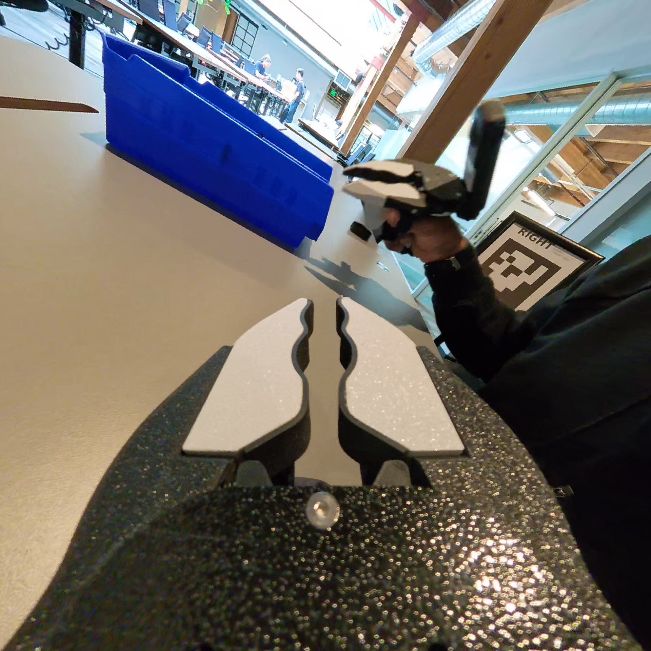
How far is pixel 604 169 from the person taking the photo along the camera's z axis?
361.2 cm

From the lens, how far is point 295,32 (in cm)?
499.9

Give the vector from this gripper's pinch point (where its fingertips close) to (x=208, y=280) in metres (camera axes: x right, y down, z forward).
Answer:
(-0.107, -0.032, 0.108)

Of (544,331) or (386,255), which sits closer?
(544,331)

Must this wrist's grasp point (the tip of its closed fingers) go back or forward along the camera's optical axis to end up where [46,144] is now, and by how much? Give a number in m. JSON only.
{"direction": "forward", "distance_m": 0.124}

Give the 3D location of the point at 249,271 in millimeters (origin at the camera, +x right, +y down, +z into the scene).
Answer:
(-84, -59, 300)

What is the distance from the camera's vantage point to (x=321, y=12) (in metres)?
4.820

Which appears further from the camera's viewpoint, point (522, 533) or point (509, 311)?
point (509, 311)

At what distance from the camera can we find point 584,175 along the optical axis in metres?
3.699

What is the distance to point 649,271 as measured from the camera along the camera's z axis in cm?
28.7

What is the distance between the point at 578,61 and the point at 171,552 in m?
4.208

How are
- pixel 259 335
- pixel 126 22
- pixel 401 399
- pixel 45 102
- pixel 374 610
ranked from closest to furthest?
pixel 374 610 → pixel 401 399 → pixel 259 335 → pixel 45 102 → pixel 126 22

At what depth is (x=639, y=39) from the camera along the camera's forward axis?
6.721 ft

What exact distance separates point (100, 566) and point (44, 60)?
0.692 meters

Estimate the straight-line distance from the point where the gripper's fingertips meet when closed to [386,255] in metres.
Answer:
0.638

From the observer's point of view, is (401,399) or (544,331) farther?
(544,331)

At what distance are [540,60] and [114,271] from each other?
4.827 m

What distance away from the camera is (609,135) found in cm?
327.9

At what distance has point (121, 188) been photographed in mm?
283

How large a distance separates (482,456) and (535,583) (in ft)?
0.077

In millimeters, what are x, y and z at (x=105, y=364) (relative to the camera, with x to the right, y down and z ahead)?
(-122, 22, 152)

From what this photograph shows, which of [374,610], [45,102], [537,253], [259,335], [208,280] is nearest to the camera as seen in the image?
[374,610]

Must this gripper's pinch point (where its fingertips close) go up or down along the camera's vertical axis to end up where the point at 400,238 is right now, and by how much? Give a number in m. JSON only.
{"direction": "up", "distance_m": 0.115}

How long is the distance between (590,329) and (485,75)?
166.2 cm

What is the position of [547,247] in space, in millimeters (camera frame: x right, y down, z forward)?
(584, -205, 720)

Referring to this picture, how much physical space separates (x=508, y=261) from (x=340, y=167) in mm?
1693

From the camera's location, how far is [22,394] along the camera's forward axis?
12.4 centimetres
